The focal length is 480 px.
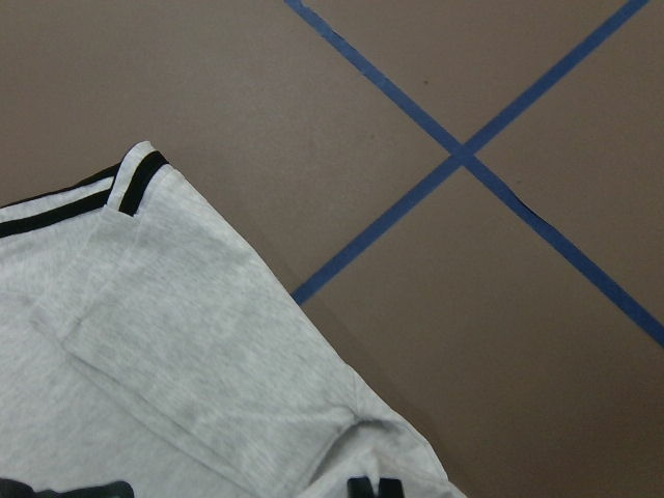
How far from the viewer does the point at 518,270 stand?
11.44 inches

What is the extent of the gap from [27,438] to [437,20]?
39.3cm

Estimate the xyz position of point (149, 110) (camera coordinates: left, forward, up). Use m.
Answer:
(0.137, 0.359, 0.103)

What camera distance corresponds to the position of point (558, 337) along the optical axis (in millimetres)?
276

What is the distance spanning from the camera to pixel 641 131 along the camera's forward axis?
30.7 cm

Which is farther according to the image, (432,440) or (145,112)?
(145,112)

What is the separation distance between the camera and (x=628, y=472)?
0.826 feet

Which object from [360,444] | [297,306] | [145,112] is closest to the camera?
[360,444]

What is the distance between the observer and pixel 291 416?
0.274 m

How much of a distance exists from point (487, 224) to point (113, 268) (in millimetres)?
245

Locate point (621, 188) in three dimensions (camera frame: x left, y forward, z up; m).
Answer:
(-0.179, 0.298, 0.037)

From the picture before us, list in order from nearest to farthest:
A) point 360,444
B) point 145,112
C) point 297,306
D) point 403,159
point 360,444 < point 297,306 < point 403,159 < point 145,112

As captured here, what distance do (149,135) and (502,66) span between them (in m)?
0.257

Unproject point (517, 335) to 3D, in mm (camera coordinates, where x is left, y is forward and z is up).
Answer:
(-107, 280, -51)

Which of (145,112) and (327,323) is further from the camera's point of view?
(145,112)

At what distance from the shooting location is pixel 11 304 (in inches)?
12.73

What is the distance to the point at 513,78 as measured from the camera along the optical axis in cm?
33.0

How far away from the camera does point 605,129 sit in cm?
31.0

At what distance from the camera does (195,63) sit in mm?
368

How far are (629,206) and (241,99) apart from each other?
0.885 feet

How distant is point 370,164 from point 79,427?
0.248 meters

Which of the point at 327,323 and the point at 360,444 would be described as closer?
the point at 360,444

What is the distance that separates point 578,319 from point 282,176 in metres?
0.205
